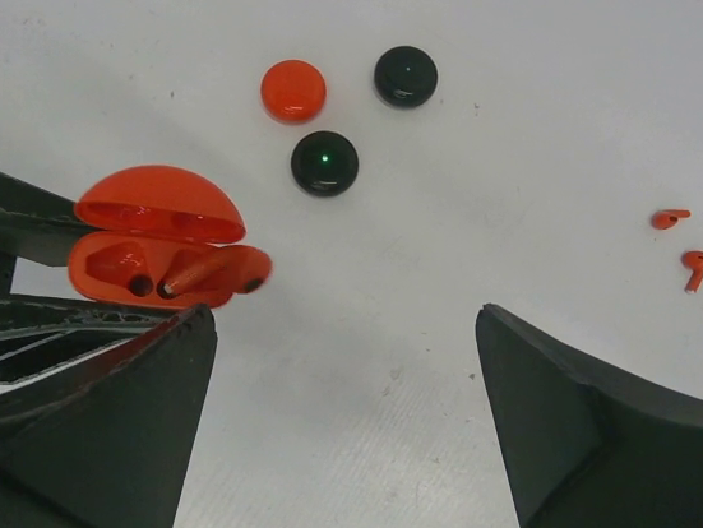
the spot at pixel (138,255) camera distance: 14.7 centimetres.
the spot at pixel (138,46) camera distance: 38.5 centimetres.
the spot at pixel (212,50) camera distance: 38.8 centimetres.
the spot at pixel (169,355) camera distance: 11.2 centimetres.
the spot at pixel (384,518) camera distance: 32.0 centimetres.
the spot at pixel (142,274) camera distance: 14.7 centimetres.
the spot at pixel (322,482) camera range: 32.3 centimetres.
